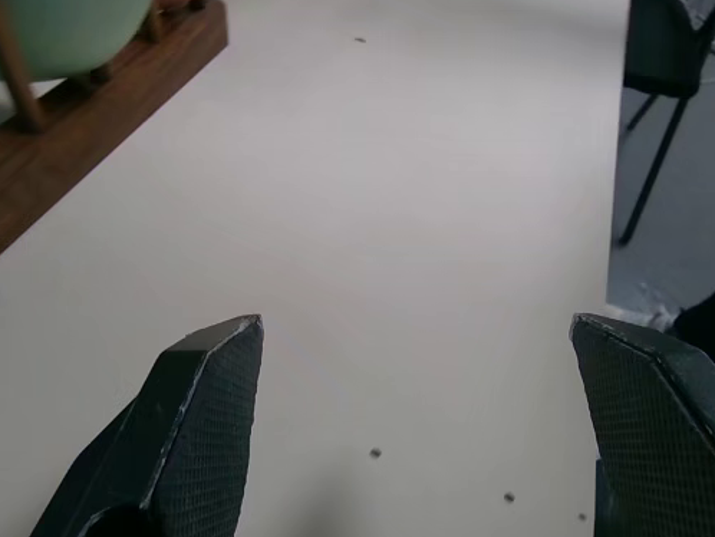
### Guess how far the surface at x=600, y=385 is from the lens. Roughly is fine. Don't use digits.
ninety-three millimetres

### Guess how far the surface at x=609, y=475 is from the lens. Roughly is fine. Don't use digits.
eighty-nine millimetres

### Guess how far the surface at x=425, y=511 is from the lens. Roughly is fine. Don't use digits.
one hundred thirty-three millimetres

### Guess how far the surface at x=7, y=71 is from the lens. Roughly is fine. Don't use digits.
one hundred sixty-five millimetres

